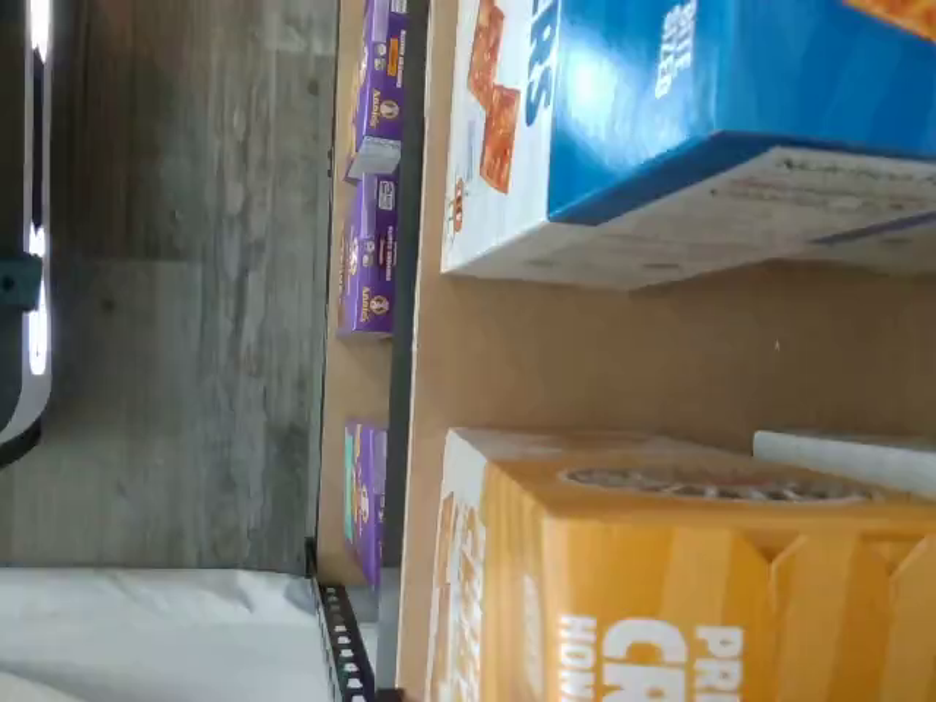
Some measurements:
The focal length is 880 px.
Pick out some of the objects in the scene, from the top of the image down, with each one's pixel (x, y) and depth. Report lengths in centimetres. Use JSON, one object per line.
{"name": "purple box", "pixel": [376, 117], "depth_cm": 77.3}
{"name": "blue cracker box", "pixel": [617, 144], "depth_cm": 15.6}
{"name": "purple box", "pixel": [369, 246], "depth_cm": 77.2}
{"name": "purple box", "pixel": [364, 443], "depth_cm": 81.3}
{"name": "white box", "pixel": [895, 464], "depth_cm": 26.2}

